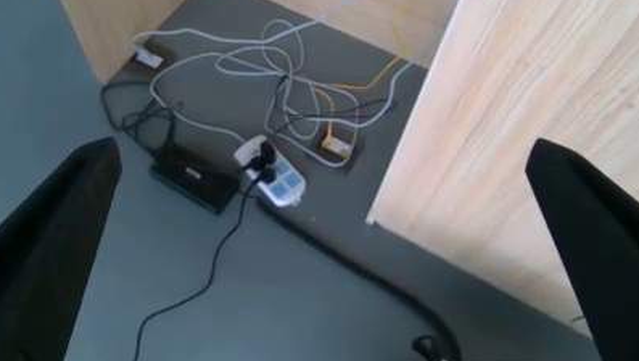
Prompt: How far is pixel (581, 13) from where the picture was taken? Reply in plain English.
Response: It's about 543 mm away.

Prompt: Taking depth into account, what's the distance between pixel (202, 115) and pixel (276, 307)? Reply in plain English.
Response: Close to 451 mm.

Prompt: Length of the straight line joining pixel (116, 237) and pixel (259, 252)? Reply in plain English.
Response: My estimate is 287 mm.

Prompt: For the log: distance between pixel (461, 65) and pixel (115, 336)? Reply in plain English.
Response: Somewhere around 754 mm.

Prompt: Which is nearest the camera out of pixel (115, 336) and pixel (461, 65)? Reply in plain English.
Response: Should be pixel (461, 65).

